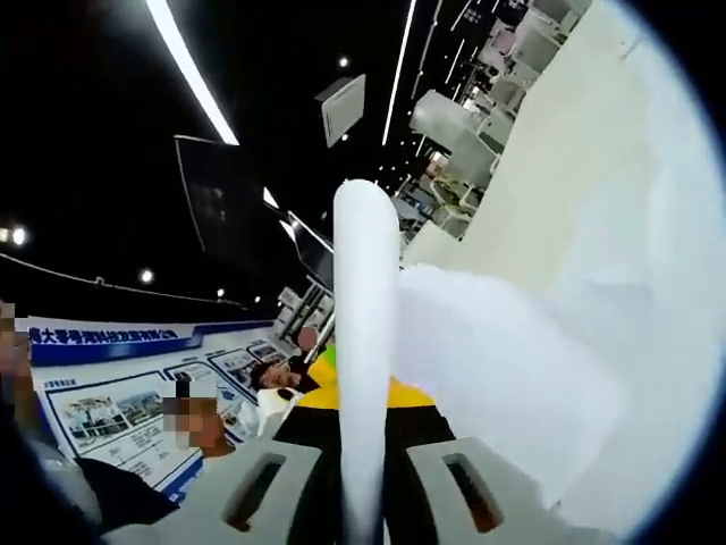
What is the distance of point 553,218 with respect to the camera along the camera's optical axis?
165mm

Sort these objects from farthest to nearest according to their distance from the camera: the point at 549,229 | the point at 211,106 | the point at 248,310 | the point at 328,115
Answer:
the point at 248,310, the point at 328,115, the point at 211,106, the point at 549,229

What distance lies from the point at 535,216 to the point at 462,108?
23.805 feet

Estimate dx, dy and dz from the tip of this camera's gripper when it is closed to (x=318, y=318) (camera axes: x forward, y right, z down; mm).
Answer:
(4567, -926, 806)

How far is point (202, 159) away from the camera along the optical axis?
528 millimetres

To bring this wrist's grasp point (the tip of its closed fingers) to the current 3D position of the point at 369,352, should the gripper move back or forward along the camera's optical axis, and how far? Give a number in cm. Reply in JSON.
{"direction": "back", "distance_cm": 5.8}

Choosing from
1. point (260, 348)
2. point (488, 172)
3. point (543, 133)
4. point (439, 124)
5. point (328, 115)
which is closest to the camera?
point (543, 133)

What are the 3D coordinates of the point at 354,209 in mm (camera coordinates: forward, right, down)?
(72, -3, -20)

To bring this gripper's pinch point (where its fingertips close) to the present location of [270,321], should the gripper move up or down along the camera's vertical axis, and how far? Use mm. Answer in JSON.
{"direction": "down", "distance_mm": 956}

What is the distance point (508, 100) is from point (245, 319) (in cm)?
565.2

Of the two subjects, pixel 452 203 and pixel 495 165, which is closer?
pixel 495 165

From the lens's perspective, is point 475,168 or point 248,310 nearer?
point 475,168

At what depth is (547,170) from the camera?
0.213 metres

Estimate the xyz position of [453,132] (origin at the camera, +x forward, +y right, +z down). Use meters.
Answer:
(5.303, 2.426, -3.887)

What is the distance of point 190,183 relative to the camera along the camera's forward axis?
23.92 inches

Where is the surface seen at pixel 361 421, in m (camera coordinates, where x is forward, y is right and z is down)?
(0.068, -0.001, 0.048)

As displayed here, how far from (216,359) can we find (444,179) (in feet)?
10.515

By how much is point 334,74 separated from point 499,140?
2.450 m

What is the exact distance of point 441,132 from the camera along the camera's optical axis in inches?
216.08

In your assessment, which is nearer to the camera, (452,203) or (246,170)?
(246,170)

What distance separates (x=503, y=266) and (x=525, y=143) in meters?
0.337

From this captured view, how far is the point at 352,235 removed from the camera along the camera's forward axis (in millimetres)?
71

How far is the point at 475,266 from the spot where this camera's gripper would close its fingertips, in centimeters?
24.2

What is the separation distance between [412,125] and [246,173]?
7073 mm

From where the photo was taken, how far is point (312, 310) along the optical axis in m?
4.737

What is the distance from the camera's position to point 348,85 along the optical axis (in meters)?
2.377

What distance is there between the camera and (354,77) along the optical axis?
2437 mm
